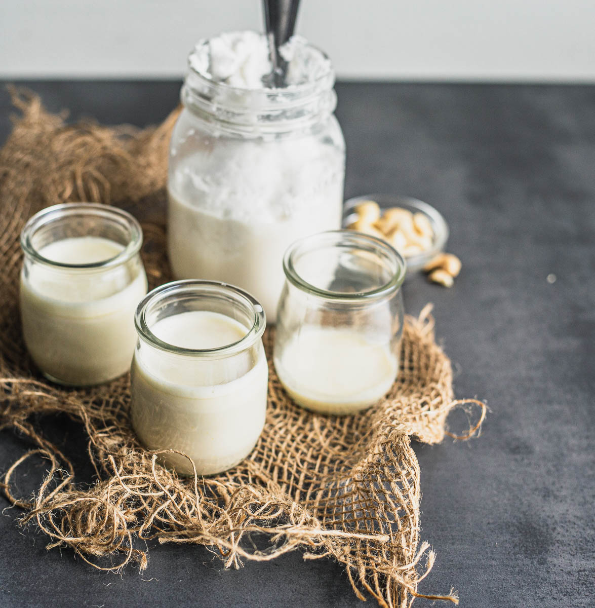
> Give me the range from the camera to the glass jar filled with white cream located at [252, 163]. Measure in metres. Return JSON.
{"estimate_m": 0.592}
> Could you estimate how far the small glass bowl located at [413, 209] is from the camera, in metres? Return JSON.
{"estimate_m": 0.748}
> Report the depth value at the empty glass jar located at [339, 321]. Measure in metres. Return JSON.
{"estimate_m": 0.582}
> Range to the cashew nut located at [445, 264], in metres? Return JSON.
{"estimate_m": 0.700}
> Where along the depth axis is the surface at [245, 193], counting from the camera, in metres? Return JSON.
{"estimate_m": 0.593}
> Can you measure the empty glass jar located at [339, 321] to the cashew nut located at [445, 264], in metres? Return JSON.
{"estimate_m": 0.141}
